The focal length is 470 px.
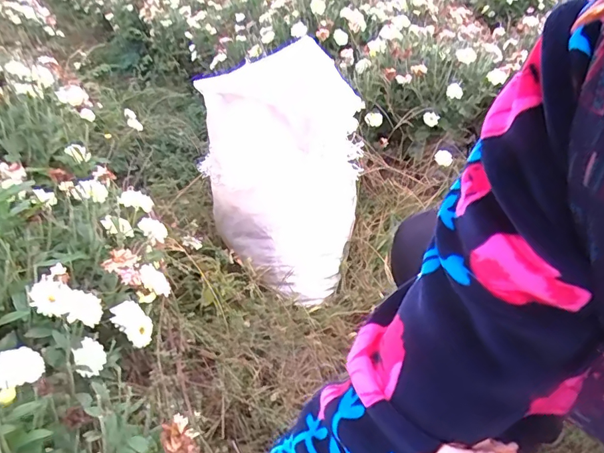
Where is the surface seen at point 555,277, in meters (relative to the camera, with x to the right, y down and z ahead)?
(0.097, 0.020, 0.181)

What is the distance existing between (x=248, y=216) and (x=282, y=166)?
0.360 ft

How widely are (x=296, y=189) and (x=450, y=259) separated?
0.69 m

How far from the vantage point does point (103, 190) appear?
715 millimetres

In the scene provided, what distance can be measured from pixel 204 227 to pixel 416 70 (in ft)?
1.91

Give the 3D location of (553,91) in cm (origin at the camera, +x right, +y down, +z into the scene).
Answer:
(9.5, -5.1, 17.7)

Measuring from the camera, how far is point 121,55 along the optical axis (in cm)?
231.8

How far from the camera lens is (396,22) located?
1275mm

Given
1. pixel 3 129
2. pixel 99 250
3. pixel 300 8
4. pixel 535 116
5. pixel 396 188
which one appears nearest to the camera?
pixel 535 116

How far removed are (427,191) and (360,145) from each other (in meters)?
0.19

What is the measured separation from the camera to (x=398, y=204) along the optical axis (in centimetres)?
98.7

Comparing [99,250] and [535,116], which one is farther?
[99,250]

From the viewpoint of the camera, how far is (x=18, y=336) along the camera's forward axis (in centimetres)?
47.6

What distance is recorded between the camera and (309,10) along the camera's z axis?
3.739 feet

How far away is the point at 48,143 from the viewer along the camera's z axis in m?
0.72

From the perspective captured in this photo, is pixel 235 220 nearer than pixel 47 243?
No

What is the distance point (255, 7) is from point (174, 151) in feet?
2.18

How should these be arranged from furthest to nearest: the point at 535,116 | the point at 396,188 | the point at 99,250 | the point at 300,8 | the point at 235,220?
the point at 300,8 > the point at 396,188 > the point at 235,220 > the point at 99,250 > the point at 535,116

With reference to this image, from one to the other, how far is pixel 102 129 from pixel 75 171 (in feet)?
1.67

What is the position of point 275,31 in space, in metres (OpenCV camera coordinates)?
(-0.067, -0.492, 1.187)

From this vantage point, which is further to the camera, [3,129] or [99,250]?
[3,129]

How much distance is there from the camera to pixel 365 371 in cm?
22.4

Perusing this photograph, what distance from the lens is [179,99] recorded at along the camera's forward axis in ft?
5.30
